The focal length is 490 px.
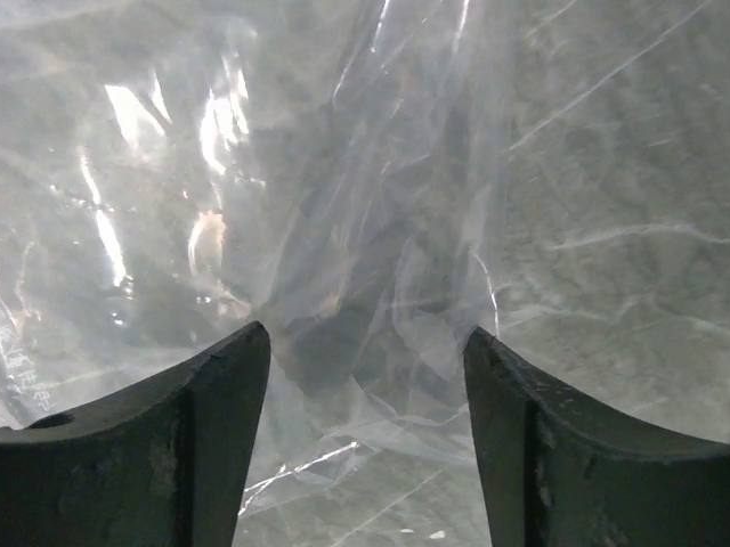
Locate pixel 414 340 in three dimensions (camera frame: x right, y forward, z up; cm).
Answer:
(1.7, 16.5, -2.2)

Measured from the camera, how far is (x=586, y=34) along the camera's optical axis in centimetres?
13.2

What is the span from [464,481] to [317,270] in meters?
0.102

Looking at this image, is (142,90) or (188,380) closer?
(188,380)

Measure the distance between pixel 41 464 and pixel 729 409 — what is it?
0.692ft

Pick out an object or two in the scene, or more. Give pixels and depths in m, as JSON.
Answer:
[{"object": "zip-top bag", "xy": [187, 171], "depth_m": 0.146}]

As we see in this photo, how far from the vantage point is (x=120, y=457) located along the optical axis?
0.226 ft

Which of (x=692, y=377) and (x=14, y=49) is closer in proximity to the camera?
(x=14, y=49)

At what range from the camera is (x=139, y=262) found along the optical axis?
0.156 meters

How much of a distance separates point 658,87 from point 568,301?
0.069m

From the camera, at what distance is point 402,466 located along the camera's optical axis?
7.26 inches

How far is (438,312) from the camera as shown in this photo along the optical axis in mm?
162

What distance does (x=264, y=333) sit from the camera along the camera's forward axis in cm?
15.1

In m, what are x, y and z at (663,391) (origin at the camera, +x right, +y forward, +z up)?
(0.108, 0.172, -0.043)

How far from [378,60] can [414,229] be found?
0.162ft

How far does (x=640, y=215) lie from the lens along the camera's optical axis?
149 millimetres

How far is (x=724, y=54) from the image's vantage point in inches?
5.23
